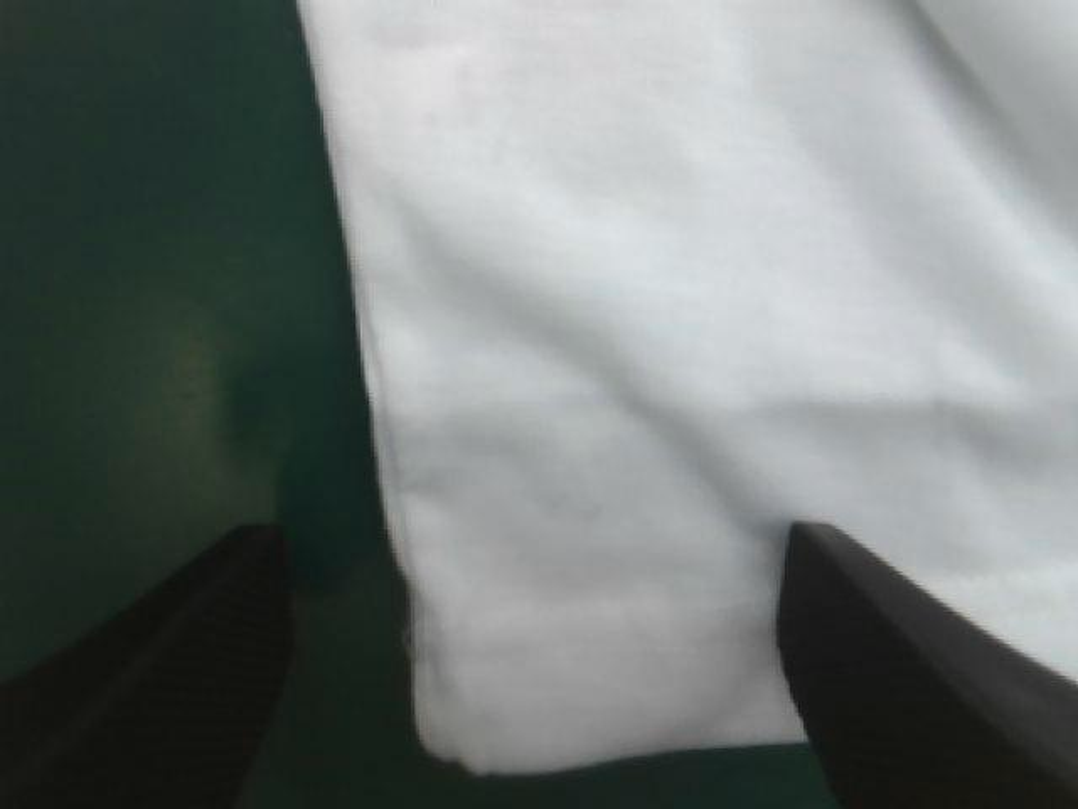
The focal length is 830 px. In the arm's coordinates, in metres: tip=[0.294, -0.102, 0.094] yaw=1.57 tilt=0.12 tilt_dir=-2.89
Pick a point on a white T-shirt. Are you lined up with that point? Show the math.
White T-shirt: pixel (716, 270)
Going straight down, the gripper lands at: (543, 559)
Gap right in the picture ≈ 0.026 m
Gap up in the picture ≈ 0.043 m
Picture right, in the arm's axes = (cos(yaw), sin(yaw)) = (cos(1.57), sin(1.57)) = (0.001, 1.000)
Picture up, in the arm's axes = (-sin(yaw), cos(yaw)) = (-1.000, 0.001)
Move = gap right × picture right + gap up × picture up = 0.026 × (0.001, 1.000) + 0.043 × (-1.000, 0.001) = (-0.043, 0.026) m
Goal = tip + move = (0.294, -0.102) + (-0.043, 0.026) = (0.251, -0.076) m
Distance to move = √((-0.043)² + 0.026²) = 0.050 m
Lined up (within 0.02 m)? 0.050 ≥ 0.02, so no
